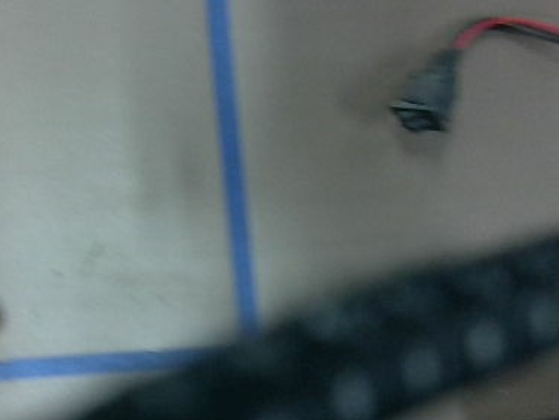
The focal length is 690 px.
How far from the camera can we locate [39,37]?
0.30 metres

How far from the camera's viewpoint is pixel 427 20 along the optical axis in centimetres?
31.6

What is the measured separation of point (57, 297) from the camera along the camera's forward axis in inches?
12.43

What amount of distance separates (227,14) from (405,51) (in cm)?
8.2

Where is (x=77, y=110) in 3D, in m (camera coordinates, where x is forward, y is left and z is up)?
(0.306, 0.092, 0.045)

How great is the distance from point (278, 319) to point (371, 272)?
0.05 metres

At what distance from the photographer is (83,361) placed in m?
0.32

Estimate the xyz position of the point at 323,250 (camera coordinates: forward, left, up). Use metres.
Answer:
(0.325, -0.020, -0.019)

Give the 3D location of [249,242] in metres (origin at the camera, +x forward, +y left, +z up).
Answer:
(0.321, 0.014, -0.015)

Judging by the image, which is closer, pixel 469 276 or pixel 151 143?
pixel 151 143

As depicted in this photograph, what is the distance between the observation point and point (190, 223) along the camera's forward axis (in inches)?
12.49

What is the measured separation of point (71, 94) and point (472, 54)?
0.595 feet

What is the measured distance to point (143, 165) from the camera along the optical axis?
0.31 m

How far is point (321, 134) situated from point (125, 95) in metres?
0.09

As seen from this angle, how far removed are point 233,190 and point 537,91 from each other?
0.474ft

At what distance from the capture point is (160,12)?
304 mm

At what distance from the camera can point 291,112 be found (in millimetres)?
315

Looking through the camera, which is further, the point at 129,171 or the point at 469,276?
the point at 469,276

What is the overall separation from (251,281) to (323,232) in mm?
41

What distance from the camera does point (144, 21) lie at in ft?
1.00
